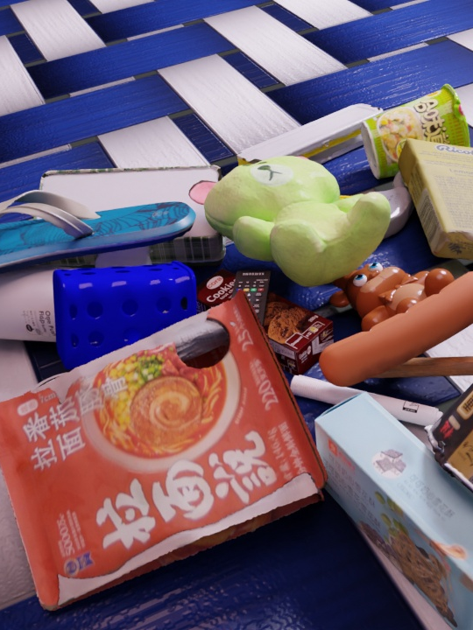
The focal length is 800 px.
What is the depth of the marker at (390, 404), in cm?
68.2
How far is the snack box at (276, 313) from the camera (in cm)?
76.5
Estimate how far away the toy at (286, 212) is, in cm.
79.3
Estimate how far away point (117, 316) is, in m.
0.673
